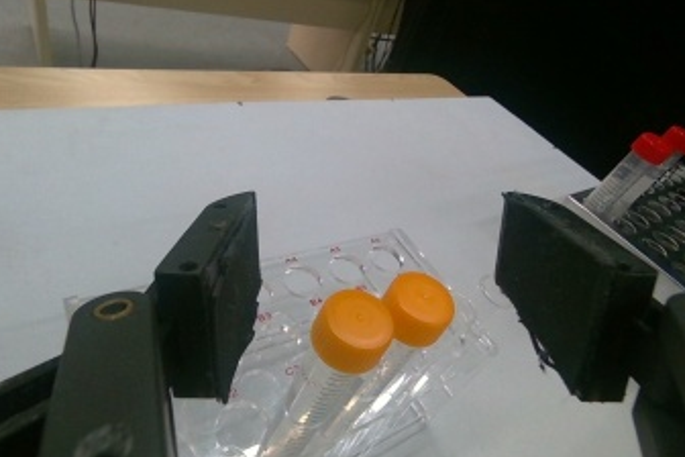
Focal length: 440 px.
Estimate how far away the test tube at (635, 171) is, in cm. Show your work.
Physical span ≈ 6.4 cm
Edge pixels: (598, 215), (662, 141)
Span in pixels = sqrt((662 - 598)^2 + (215 - 141)^2) = 98 px
Distance = focal length * physical span / span in pixels = 440 * 6.4 / 98 = 28.7 cm
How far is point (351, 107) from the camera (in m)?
0.49
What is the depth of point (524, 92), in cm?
115.1
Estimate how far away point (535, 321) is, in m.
0.09
